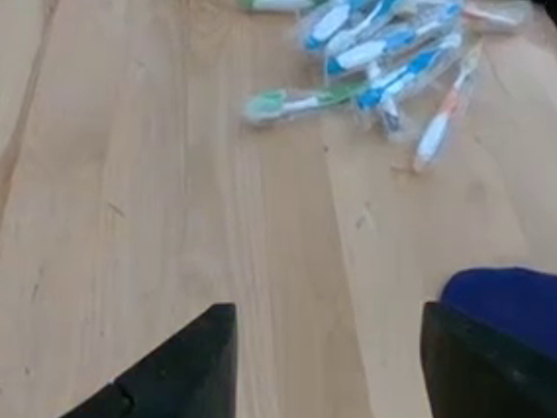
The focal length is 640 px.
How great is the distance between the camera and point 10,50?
1.292 feet

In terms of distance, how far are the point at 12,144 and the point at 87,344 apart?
0.425 ft

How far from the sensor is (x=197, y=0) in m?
0.49

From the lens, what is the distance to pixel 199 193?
36.6 cm

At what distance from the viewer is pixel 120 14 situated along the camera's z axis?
0.45 metres

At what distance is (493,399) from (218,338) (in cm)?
3.7

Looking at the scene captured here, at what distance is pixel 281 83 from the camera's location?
1.511ft

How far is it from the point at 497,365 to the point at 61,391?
0.760 feet

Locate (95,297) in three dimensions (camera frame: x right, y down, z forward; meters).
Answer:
(-0.088, 0.042, 0.302)

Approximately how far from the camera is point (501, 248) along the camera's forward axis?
41.9 cm

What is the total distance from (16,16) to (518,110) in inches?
15.73

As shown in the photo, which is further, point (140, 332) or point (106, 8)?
point (106, 8)

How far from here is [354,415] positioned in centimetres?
30.5

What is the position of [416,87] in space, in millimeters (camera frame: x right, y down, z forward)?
(111, -98, 513)

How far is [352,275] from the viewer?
1.190 feet

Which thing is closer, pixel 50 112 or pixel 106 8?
pixel 50 112

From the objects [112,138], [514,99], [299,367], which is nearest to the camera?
[299,367]

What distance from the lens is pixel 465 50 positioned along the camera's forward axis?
582mm

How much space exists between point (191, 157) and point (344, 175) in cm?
10.1

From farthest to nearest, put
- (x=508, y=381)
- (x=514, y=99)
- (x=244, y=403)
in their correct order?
(x=514, y=99)
(x=244, y=403)
(x=508, y=381)

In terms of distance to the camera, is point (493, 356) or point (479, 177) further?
point (479, 177)

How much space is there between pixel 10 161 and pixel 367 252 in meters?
0.21

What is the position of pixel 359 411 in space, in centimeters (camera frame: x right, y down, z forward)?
(3.9, 9.8, 30.8)
